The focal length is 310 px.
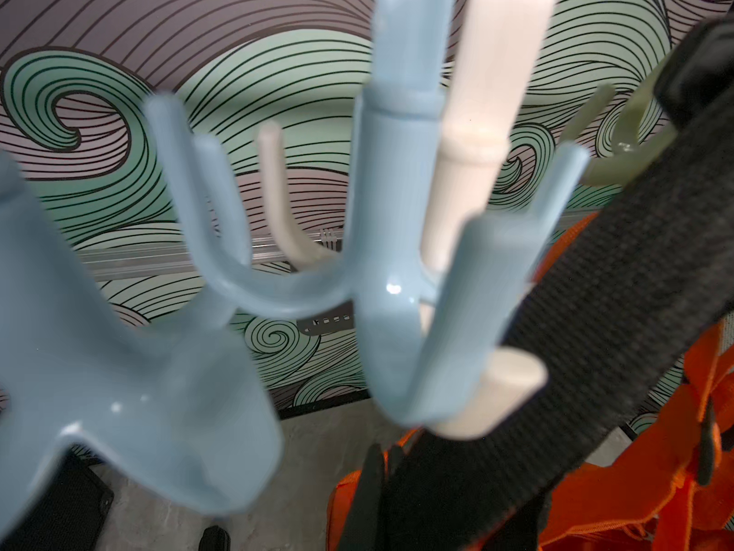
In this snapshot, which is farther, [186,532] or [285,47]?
[186,532]

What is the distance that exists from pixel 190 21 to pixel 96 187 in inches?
8.56

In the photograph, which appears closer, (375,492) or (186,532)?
(375,492)

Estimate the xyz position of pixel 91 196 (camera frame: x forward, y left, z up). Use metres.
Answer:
(0.407, 0.339, 0.092)

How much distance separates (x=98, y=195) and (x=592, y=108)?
0.74 m

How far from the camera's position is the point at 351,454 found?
61.7 centimetres

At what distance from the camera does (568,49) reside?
1.468 ft

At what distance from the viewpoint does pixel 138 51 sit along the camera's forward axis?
34.6 centimetres

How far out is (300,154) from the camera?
1.450 ft

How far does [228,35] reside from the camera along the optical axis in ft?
1.17

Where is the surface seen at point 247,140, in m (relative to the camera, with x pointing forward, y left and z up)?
(0.417, 0.154, 0.164)

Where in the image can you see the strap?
(619, 285)

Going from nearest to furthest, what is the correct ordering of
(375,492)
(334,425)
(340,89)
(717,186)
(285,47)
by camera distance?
(717,186) → (375,492) → (285,47) → (340,89) → (334,425)

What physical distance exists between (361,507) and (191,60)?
44.3 cm

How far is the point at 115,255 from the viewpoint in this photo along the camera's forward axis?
0.45m

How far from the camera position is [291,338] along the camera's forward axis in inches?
24.56

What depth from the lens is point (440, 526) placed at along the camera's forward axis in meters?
0.06

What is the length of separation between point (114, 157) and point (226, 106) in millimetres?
143
